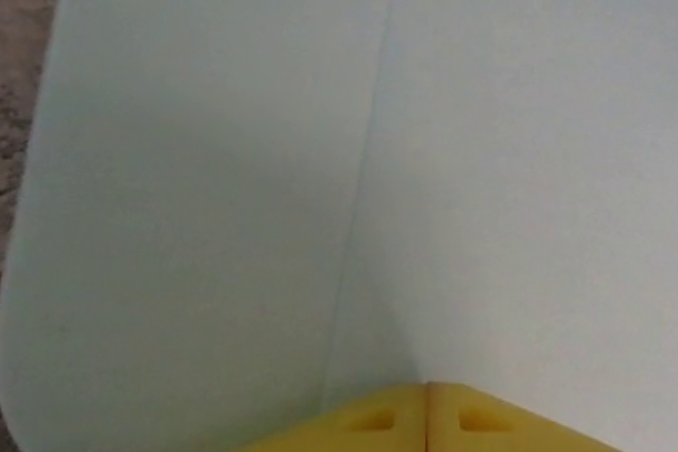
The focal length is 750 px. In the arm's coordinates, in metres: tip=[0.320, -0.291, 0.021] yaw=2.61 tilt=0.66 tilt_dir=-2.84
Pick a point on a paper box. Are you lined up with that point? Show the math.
Paper box: pixel (561, 76)
Where the gripper would land if lowered straight down: (411, 422)
Offset right in the image ≈ 0.021 m
Offset up in the image ≈ 0.045 m
Image right, in the arm's axes = (cos(yaw), sin(yaw)) = (cos(2.61), sin(2.61)) = (-0.862, 0.507)
Image up, in the arm's axes = (-sin(yaw), cos(yaw)) = (-0.507, -0.862)
Move = offset right × image right + offset up × image up = 0.021 × (-0.862, 0.507) + 0.045 × (-0.507, -0.862) = (-0.041, -0.028) m
New position = tip + move = (0.320, -0.291) + (-0.041, -0.028) = (0.279, -0.319) m
Length of the move = √((-0.041)² + (-0.028)²) = 0.050 m
Lined up (within 0.02 m)? 0.050 ≥ 0.02, so no
